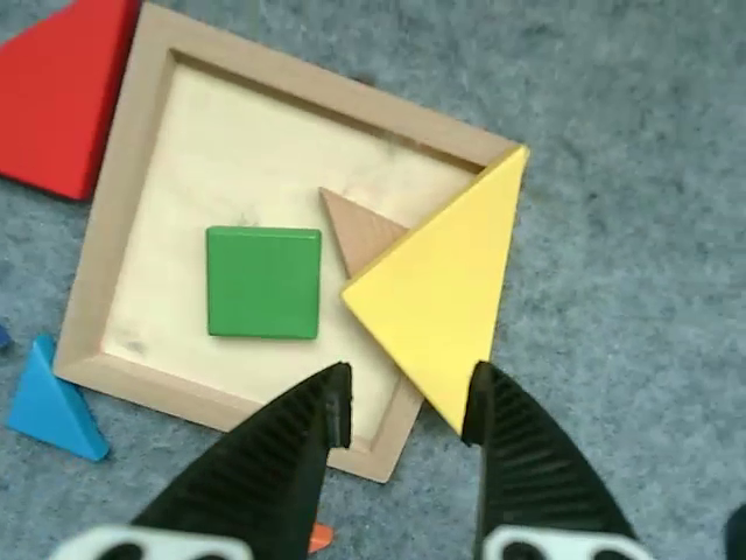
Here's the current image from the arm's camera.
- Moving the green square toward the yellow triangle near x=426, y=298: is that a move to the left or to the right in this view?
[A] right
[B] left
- [A] right
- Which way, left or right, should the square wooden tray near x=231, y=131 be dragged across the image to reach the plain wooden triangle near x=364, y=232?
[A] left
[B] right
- [B] right
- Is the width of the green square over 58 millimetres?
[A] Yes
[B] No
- [B] No
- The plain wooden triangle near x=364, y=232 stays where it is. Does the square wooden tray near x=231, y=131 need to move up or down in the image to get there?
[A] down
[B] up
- [A] down
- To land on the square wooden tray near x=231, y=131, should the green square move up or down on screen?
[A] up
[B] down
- [A] up
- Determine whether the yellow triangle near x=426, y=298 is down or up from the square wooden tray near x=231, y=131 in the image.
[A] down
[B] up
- [A] down
